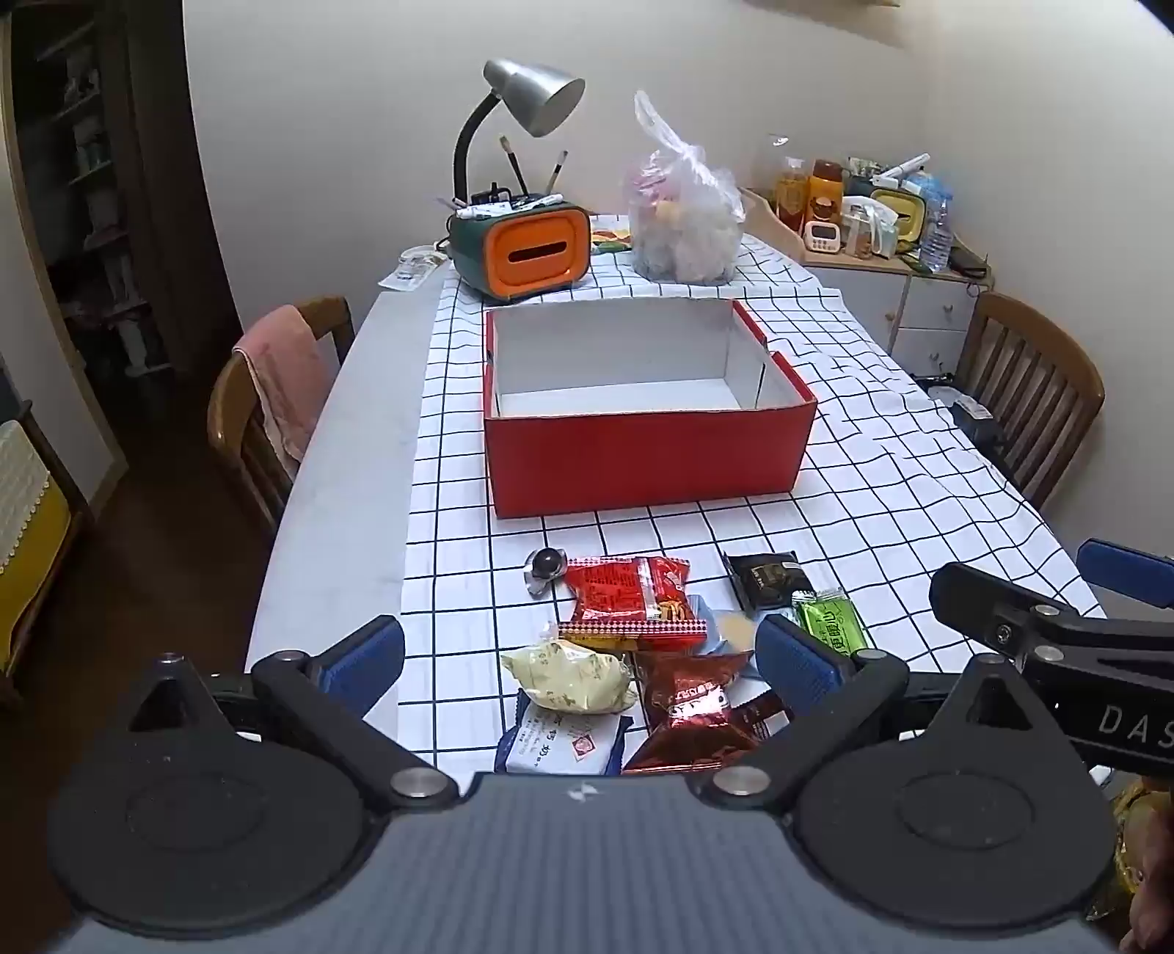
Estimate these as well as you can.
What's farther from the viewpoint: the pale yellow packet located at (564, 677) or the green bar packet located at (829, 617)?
the green bar packet
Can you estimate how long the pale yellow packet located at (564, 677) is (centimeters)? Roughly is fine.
Maybe 7 centimeters.
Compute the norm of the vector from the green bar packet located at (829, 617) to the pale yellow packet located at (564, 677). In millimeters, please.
The distance is about 202 millimeters.
